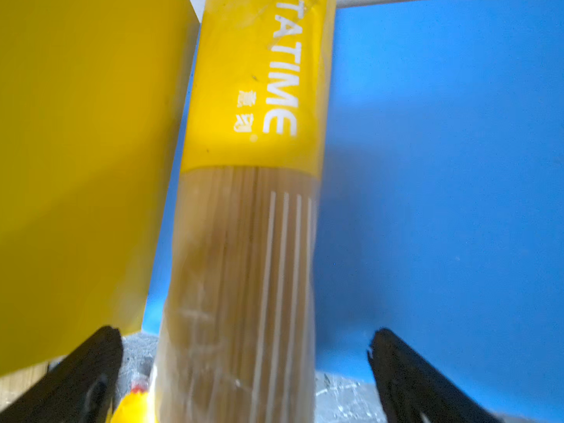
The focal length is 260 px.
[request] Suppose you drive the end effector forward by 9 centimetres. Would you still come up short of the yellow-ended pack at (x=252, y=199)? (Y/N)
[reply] N.
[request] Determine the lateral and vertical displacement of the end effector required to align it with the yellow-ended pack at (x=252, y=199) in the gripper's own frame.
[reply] Right 0.4 centimetres / up 3.2 centimetres.
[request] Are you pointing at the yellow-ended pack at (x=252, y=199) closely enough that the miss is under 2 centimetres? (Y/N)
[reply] N.
